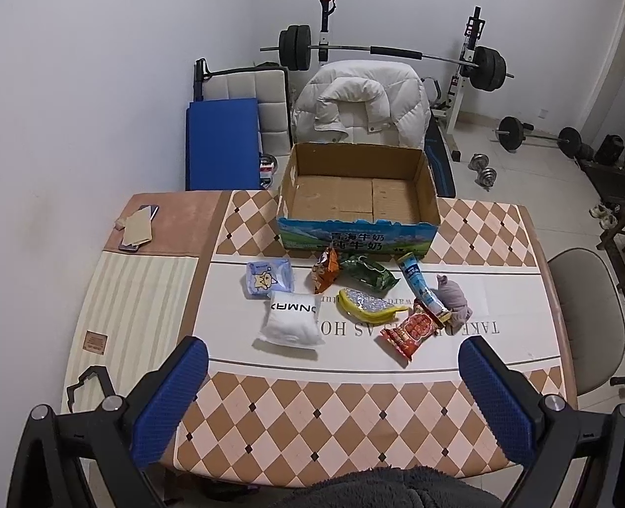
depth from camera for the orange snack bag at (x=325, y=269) 58.3 cm
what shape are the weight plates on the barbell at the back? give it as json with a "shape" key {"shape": "round"}
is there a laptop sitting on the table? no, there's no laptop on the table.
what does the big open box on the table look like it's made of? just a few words brown cardboard
